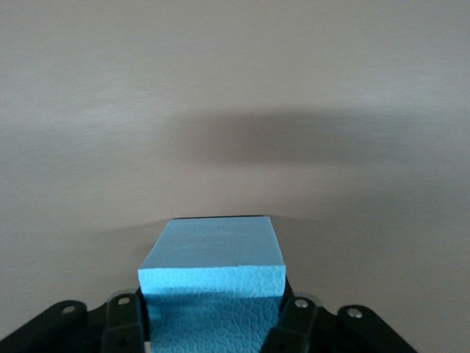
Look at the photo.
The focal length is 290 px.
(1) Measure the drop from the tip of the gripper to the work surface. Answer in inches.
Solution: 0.8 inches
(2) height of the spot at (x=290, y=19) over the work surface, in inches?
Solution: 0.0 inches
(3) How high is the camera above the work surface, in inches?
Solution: 6.8 inches
